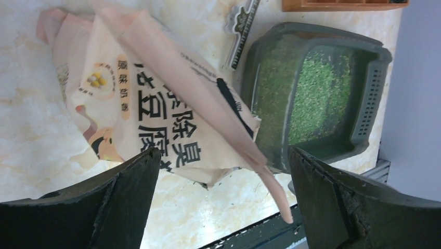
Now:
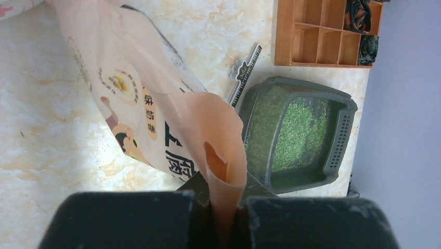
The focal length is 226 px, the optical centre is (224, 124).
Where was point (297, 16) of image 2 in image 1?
out of view
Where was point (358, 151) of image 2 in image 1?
[387, 114]
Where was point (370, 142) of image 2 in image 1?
[402, 102]
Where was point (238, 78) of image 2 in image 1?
[237, 29]
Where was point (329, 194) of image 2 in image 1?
[357, 165]
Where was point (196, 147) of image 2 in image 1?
moved
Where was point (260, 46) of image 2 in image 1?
out of view
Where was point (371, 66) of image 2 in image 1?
[406, 3]
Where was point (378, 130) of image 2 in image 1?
[413, 87]
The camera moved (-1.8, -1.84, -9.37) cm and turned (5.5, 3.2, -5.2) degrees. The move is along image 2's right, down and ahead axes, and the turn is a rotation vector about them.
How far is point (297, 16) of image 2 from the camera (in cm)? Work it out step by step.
Same point in image 1: out of view, so can't triangulate
Estimated depth ≈ 52.4 cm
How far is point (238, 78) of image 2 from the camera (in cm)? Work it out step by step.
Same point in image 1: (237, 29)
Lens distortion: small
Without the rotation = (237, 29) rotated by (-5.5, -3.2, 5.2) degrees = (231, 55)
Shift in y = 55 - 78 = -23 px
Pixels from centre = 55 - 124 = -69 px
Depth = (focal length × move down - pixels from centre × move ahead) / shift = (226 × (-1.84) - (-69) × (-9.37)) / (-23) = (-415.84 - 646.53) / (-23) = -1062.37 / (-23) = 46.2 cm
